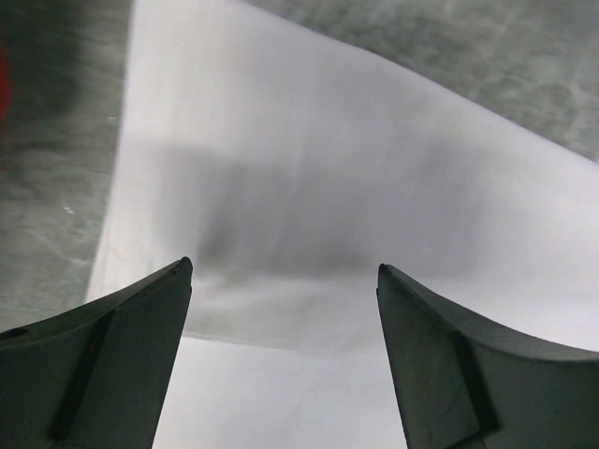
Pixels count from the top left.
### Depth reading at the spot at (x=335, y=152)?
(a) 285 millimetres (b) 149 millimetres
(b)

### How long would a straight line from the spot at (x=291, y=373) to the spot at (x=172, y=418) be?
(a) 167 millimetres (b) 244 millimetres (c) 114 millimetres (d) 78 millimetres
(d)

### Estimate the true distance between the spot at (x=522, y=318) and the spot at (x=304, y=369).
(a) 119 millimetres (b) 42 millimetres (c) 71 millimetres
(a)

